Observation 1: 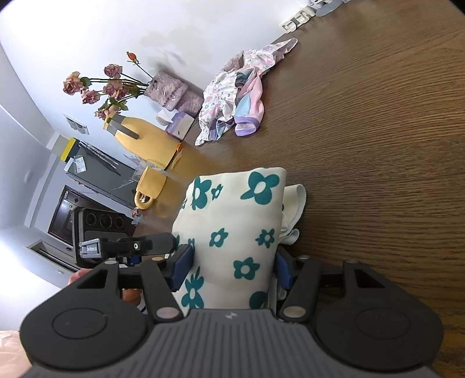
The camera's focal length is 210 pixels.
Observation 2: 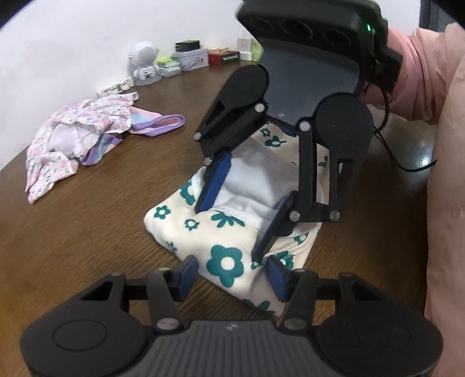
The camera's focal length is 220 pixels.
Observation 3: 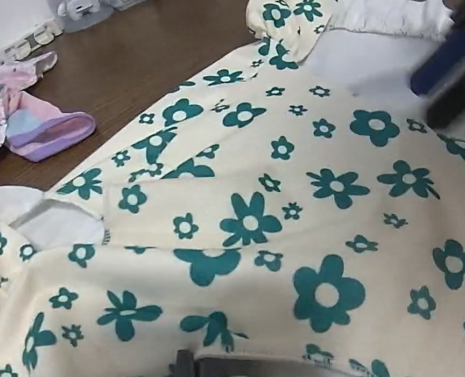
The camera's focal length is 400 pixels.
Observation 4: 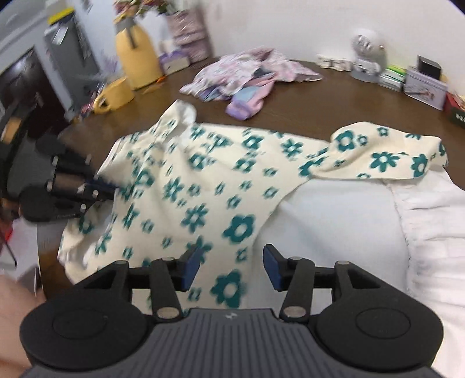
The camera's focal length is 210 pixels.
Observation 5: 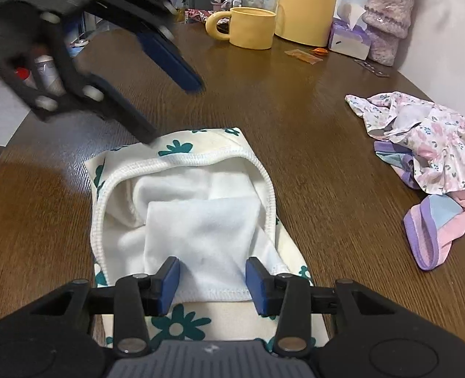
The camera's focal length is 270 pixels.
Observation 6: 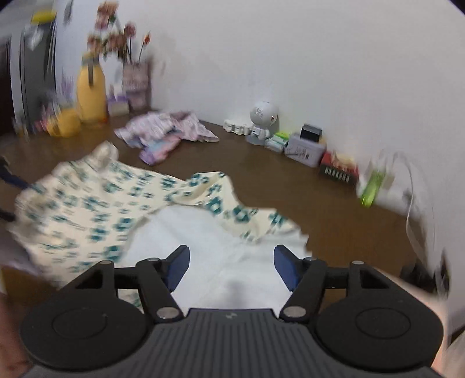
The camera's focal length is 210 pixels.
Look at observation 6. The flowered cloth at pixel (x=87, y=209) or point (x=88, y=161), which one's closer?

flowered cloth at pixel (x=87, y=209)

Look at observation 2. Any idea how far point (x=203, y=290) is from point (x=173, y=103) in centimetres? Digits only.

37.3

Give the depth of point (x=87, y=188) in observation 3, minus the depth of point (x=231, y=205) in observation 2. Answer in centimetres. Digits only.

5.8

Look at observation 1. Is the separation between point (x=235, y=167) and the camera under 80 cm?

yes

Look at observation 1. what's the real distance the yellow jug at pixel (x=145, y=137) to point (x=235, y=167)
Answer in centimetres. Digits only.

57.4

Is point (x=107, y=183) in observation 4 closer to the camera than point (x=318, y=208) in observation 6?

yes

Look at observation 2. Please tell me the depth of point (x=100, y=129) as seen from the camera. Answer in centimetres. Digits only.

26.0

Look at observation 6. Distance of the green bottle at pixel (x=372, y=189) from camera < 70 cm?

yes

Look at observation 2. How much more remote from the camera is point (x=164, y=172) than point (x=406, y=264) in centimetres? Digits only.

8.8

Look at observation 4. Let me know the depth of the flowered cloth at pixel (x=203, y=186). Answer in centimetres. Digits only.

24.9

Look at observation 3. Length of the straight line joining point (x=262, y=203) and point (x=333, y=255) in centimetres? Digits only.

5.1

